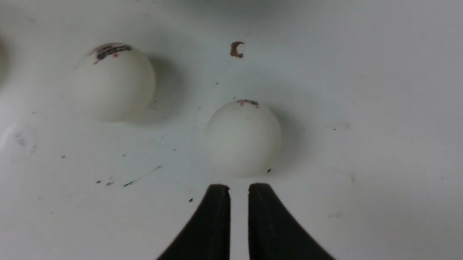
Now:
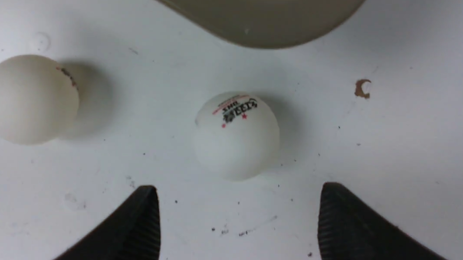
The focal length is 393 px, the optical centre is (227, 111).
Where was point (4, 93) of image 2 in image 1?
out of view
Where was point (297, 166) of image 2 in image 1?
[180, 119]
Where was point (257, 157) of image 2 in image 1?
[125, 91]
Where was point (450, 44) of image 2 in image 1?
[306, 13]
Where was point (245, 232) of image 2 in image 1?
[130, 182]
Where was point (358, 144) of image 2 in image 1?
[233, 98]
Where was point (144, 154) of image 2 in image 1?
[35, 111]
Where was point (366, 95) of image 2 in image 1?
[240, 55]
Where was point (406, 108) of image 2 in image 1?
[273, 66]
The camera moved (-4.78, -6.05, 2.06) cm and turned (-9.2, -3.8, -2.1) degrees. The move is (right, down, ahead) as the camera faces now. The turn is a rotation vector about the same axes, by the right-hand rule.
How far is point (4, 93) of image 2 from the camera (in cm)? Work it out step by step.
In image 1: out of view, so can't triangulate
Depth by eye ≈ 16.0 cm
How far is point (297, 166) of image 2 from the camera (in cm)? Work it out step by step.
In image 1: (180, 119)
Lens distortion: small
With the camera's turn undone = (180, 119) rotated by (9.2, 3.8, 2.1) degrees = (207, 54)
Parallax in y = 54 − 166 = -112 px
Pixels from centre = 54 − 111 = -57 px
Depth = (focal length × move down − pixels from centre × move ahead) / parallax = (393 × (-6.05) − (-57) × 2.06) / (-112) = (-2377.65 − (-117.42)) / (-112) = -2260.23 / (-112) = 20.2 cm
